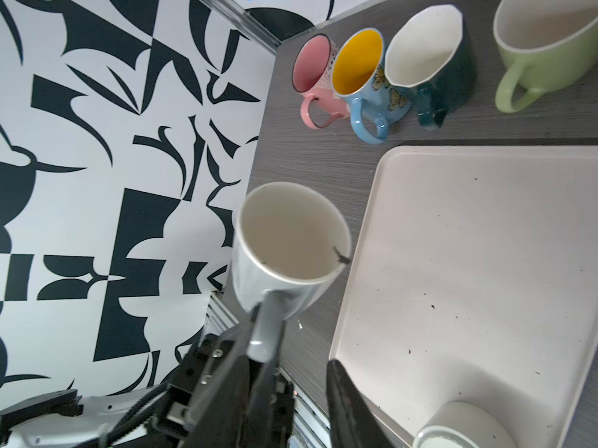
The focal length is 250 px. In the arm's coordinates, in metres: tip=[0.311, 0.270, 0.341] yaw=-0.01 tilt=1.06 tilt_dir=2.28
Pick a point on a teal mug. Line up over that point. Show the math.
Teal mug: pixel (445, 73)
Going straight down, the gripper lands at: (489, 317)
Gap right in the image: about 0.022 m, after correcting for the viewing angle (in raw pixels, the point is left of the landing spot)
Gap up in the image: about 0.245 m
Image right, in the arm's axes = (cos(yaw), sin(yaw)) = (cos(-0.01), sin(-0.01)) = (1.000, -0.010)
Image up, in the arm's axes = (-sin(yaw), cos(yaw)) = (0.010, 1.000)
Move = gap right * image right + gap up * image up = 0.022 * (1.000, -0.010) + 0.245 * (0.010, 1.000) = (0.024, 0.245) m
Goal = tip + move = (0.311, 0.270) + (0.024, 0.245) = (0.335, 0.515) m
Distance to move = sqrt(0.024^2 + 0.245^2) = 0.246 m
Lined up to begin with (within 0.02 m)? 0.246 >= 0.02, so no
